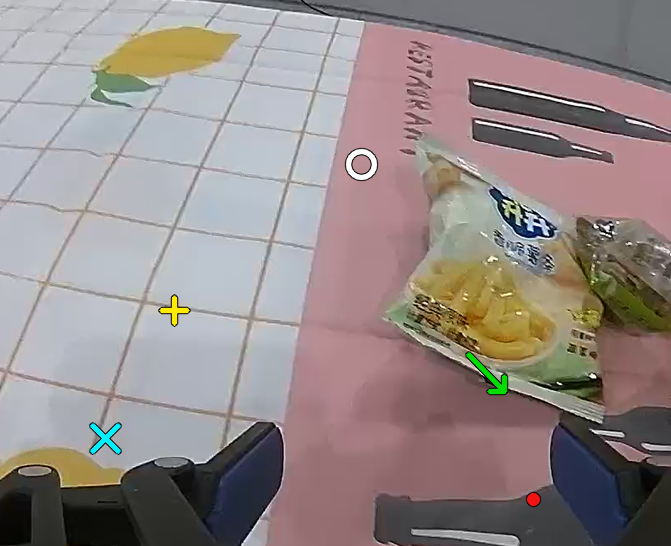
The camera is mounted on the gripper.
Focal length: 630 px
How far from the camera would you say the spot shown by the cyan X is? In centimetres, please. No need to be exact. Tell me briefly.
Close to 22 cm.
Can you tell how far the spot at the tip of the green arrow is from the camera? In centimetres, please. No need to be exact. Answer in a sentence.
The camera is 25 cm from the spot at the tip of the green arrow.
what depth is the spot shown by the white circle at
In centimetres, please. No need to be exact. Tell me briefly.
Approximately 34 cm.
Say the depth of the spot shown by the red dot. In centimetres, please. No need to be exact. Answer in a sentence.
I'd say 21 cm.
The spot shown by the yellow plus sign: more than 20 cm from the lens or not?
Yes
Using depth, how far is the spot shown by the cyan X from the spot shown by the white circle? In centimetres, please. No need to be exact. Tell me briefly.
Best guess: 20 cm.
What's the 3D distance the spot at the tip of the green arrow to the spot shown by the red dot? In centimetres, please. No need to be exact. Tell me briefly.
Roughly 5 cm.
